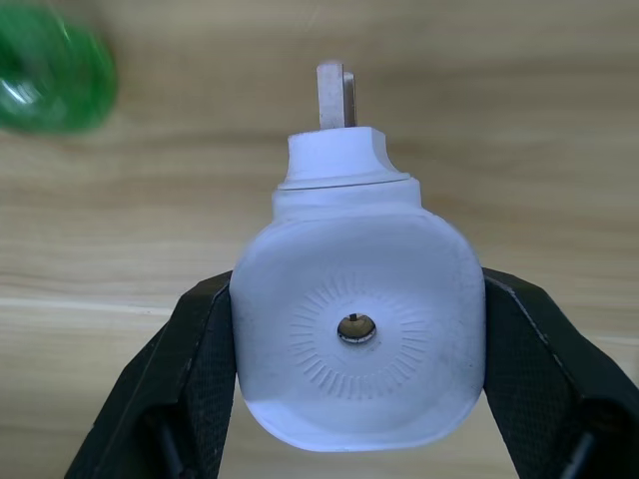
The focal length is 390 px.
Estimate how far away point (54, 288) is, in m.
0.182
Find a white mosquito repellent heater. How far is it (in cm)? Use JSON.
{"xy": [356, 334], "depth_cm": 8.9}
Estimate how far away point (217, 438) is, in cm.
7.4
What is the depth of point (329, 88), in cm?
8.9
